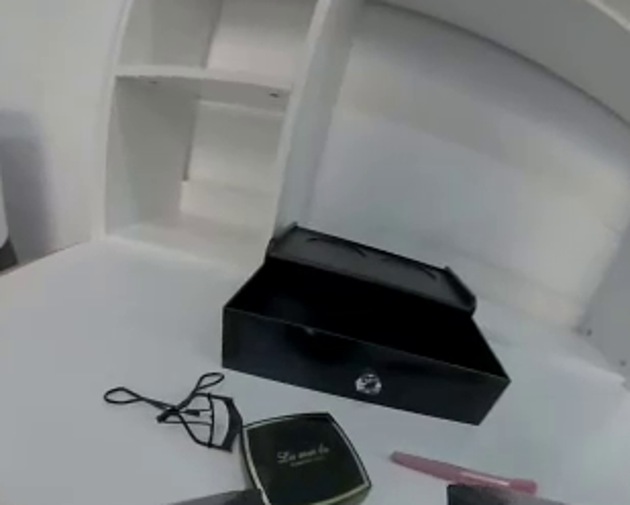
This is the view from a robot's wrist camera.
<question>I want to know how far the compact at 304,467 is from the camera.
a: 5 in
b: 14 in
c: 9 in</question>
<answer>a</answer>
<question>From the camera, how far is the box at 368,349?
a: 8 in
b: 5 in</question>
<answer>a</answer>
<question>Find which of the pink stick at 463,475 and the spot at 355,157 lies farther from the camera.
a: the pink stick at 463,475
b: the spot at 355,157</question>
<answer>b</answer>
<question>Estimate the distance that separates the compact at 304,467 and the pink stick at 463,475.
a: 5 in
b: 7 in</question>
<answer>a</answer>
